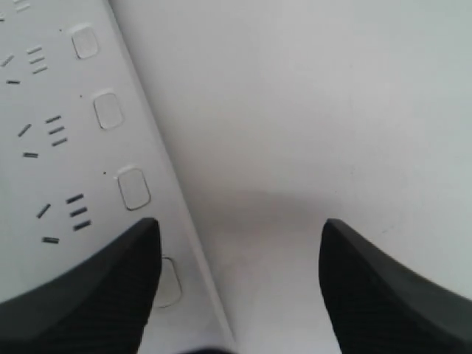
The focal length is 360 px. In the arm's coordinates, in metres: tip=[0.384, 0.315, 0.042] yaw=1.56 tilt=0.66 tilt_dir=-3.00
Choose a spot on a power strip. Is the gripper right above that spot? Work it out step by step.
Power strip: pixel (85, 167)
Going straight down, the gripper lands at: (248, 265)
Gap right in the picture ≈ -0.073 m
Gap up in the picture ≈ 0.042 m
Picture right, in the arm's axes = (cos(yaw), sin(yaw)) = (cos(1.56), sin(1.56)) = (0.011, 1.000)
Picture up, in the arm's axes = (-sin(yaw), cos(yaw)) = (-1.000, 0.011)
Move = gap right × picture right + gap up × picture up = -0.073 × (0.011, 1.000) + 0.042 × (-1.000, 0.011) = (-0.043, -0.073) m
Goal = tip + move = (0.384, 0.315) + (-0.043, -0.073) = (0.341, 0.242) m
Distance to move = √((-0.043)² + (-0.073)²) = 0.085 m
Lined up (within 0.02 m)? 0.085 ≥ 0.02, so no
